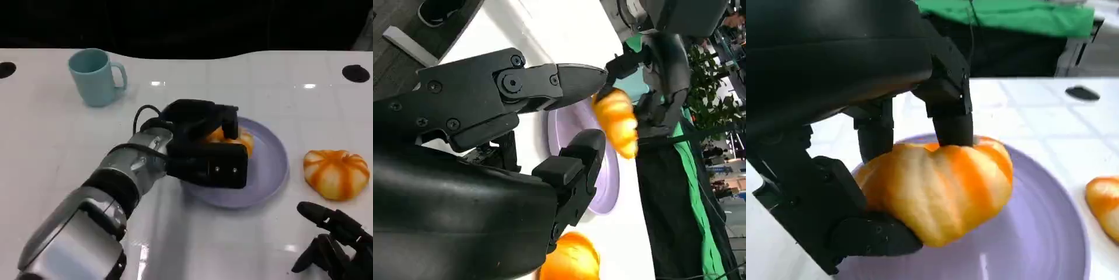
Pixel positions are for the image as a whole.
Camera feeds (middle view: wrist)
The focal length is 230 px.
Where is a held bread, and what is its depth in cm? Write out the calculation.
Location: (618, 122)
Edges: (607, 94), (630, 157)
Apparent size = √((630 - 607)² + (157 - 94)²) = 67 px
Actual size ≈ 7.9 cm
Depth = focal length × actual size / apparent size = 230 × 7.9 / 67 = 27.1 cm
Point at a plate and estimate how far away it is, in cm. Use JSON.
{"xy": [604, 187], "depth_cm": 35.5}
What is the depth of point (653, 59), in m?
0.25
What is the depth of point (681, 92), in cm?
23.9
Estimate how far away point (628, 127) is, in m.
0.26
